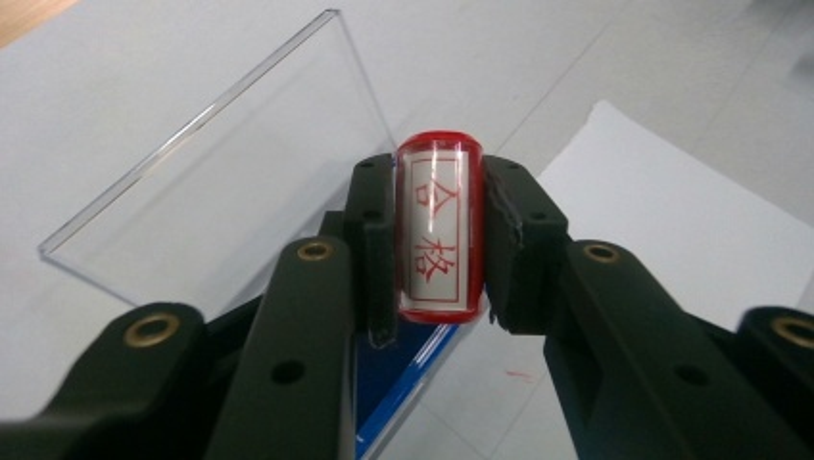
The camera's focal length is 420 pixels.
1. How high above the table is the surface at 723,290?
0.0 cm
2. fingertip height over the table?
11.6 cm
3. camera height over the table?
21.4 cm
